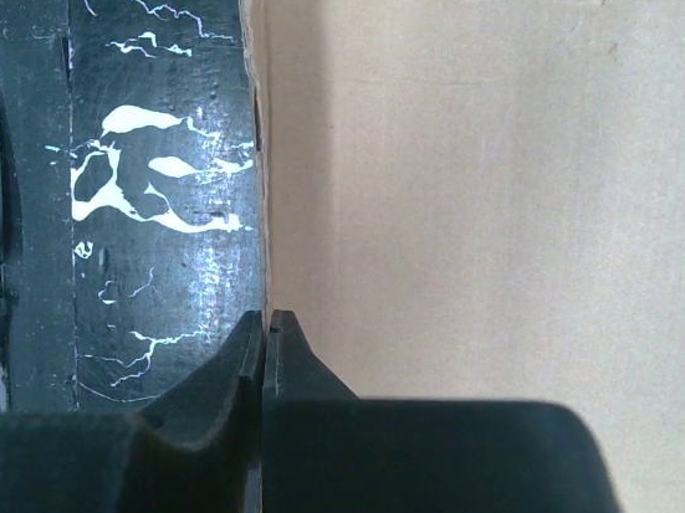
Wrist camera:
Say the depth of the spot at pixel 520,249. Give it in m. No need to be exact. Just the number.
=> 0.18
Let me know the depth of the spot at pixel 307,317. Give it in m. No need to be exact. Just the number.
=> 0.18
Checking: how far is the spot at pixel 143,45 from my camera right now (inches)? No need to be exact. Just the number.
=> 7
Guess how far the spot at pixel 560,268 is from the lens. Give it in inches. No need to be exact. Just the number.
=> 7
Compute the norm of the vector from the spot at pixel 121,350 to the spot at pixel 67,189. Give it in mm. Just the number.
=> 60
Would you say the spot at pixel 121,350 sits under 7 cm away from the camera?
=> no
